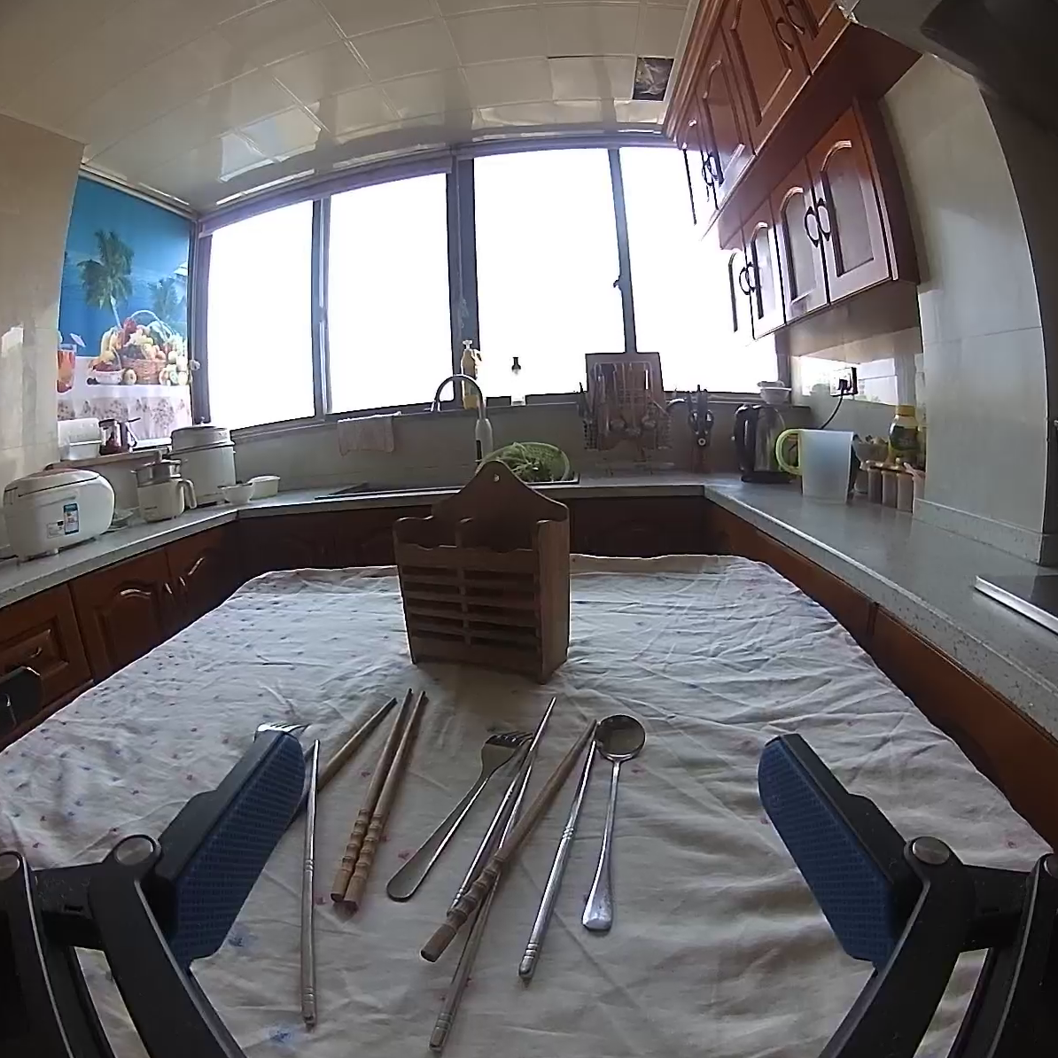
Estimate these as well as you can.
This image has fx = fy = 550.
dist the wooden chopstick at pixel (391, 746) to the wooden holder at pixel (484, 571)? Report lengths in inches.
6.7 in.
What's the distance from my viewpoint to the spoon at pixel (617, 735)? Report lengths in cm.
36.5 cm.
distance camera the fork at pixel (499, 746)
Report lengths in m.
0.371 m.
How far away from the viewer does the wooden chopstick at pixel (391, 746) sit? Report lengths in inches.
14.6 in.
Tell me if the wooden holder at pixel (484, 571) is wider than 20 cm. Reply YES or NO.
NO.
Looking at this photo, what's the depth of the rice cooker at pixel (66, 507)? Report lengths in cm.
105.3 cm.
